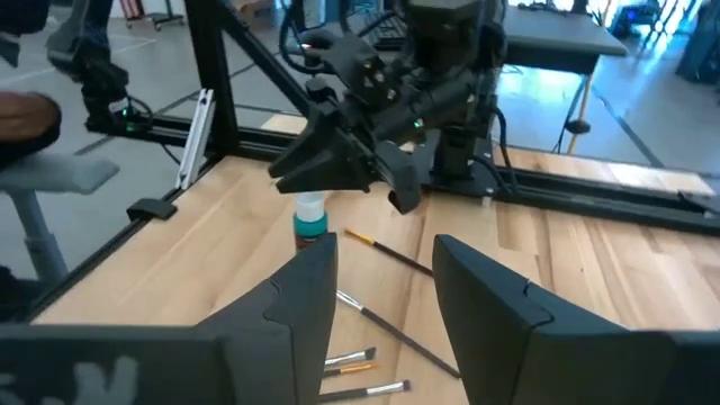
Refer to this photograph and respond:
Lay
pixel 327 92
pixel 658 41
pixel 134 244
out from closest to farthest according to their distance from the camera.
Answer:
1. pixel 327 92
2. pixel 134 244
3. pixel 658 41

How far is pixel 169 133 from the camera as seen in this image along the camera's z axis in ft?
2.04

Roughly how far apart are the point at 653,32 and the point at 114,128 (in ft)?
19.44

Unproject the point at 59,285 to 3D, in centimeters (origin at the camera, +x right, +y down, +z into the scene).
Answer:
(-30.5, 8.3, 37.0)

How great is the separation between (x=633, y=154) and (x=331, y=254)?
318.5 cm

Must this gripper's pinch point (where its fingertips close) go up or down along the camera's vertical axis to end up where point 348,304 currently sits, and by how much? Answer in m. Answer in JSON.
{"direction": "down", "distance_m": 0.081}

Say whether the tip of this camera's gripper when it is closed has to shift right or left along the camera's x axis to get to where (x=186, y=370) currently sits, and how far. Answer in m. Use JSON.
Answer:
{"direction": "left", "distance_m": 0.028}

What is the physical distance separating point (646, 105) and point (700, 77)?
3.581 ft

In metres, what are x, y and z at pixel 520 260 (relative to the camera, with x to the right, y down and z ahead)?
(0.191, 0.066, 0.424)

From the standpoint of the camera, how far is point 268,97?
3.01m

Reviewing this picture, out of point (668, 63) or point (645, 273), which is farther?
point (668, 63)

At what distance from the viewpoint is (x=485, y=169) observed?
1.770ft

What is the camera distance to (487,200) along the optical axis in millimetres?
503

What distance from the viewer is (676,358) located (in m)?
0.04

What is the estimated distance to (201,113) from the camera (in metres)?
0.54

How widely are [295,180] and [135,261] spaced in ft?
0.74

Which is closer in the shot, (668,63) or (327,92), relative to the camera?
(327,92)

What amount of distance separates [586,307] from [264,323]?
1.350 ft

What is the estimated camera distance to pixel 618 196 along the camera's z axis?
0.52 m

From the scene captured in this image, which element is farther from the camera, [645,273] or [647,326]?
[645,273]

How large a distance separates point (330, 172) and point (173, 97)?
10.124ft

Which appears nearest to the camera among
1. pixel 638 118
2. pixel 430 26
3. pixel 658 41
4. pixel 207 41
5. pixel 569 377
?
pixel 569 377

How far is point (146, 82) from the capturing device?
3.18m

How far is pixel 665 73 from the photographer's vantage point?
4.24 meters

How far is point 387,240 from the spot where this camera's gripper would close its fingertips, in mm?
338

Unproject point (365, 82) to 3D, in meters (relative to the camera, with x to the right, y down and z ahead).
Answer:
(0.006, -0.095, 0.285)

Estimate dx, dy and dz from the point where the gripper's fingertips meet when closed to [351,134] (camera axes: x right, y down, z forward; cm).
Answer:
(-1.5, -7.7, 19.7)
